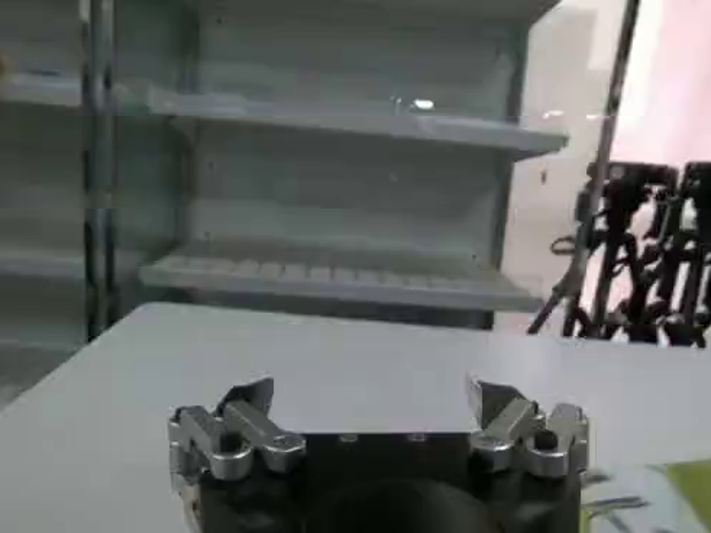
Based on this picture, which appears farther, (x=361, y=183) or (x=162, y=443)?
(x=361, y=183)

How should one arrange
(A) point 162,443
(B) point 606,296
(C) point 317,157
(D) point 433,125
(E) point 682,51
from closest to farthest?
1. (A) point 162,443
2. (D) point 433,125
3. (B) point 606,296
4. (C) point 317,157
5. (E) point 682,51

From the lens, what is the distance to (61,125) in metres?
1.283

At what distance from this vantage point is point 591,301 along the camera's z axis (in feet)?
4.208

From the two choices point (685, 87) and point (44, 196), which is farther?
point (685, 87)

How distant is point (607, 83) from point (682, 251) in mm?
560

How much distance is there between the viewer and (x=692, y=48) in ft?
5.187

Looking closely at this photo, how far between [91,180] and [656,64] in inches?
67.02

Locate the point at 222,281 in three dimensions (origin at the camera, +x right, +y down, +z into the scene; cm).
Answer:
(-29.3, 3.3, 104.1)

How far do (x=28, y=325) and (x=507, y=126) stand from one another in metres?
1.384

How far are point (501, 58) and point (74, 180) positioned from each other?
1248 millimetres

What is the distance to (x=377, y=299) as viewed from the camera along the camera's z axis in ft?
3.522

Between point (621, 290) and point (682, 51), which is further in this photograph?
point (682, 51)

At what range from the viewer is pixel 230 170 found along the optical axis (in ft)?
4.397

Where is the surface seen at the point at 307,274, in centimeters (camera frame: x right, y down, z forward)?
(-11.1, 1.8, 110.4)

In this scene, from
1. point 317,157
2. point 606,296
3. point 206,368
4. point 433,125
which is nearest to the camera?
point 206,368

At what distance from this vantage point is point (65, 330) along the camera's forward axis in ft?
4.426

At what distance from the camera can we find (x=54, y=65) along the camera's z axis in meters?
1.269

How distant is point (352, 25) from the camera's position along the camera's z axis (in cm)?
131.2

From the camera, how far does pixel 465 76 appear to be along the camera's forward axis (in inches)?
53.71

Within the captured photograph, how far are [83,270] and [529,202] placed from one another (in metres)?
1.191

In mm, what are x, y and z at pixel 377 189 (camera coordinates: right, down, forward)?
(61, -223, 1381)

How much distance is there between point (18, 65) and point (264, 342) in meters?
1.249
